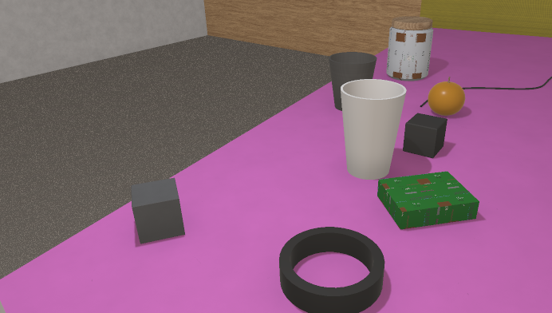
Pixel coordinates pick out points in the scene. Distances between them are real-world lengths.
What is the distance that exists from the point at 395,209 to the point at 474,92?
49.4cm

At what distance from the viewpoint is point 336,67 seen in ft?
2.468

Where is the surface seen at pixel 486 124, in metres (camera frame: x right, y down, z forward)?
(0.347, -0.052, 0.711)

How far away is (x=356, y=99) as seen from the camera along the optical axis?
518mm

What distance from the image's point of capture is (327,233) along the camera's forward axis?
0.434 m

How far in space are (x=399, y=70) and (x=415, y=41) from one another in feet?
0.224

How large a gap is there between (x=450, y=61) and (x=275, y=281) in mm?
853

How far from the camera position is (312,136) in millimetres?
696

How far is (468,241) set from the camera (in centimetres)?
44.8

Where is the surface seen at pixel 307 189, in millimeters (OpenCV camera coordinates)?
(40, 42, 554)

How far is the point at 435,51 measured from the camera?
1.149m

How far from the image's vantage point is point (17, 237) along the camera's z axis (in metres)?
1.675

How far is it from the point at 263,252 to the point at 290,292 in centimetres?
7.5

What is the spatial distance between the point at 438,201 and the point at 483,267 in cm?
8.6

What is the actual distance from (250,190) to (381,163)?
6.69 inches

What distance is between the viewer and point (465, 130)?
69.5cm

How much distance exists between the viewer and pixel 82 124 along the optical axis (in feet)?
8.685

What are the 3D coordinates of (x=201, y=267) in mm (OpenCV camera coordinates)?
(-72, 108, 432)
